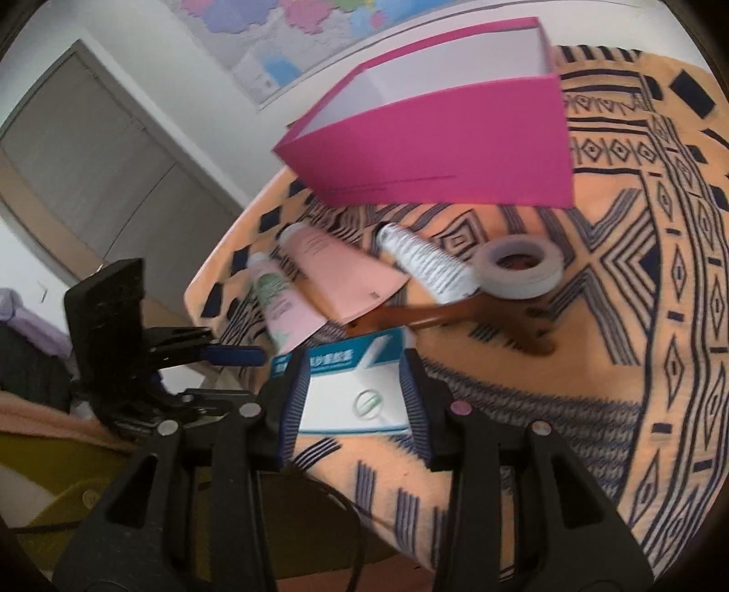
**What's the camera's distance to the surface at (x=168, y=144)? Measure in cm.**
105.9 cm.

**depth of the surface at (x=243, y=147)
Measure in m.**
0.949 m.

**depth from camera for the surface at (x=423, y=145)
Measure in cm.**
18.7 cm.

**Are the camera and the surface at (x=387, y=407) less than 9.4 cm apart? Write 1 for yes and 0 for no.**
0

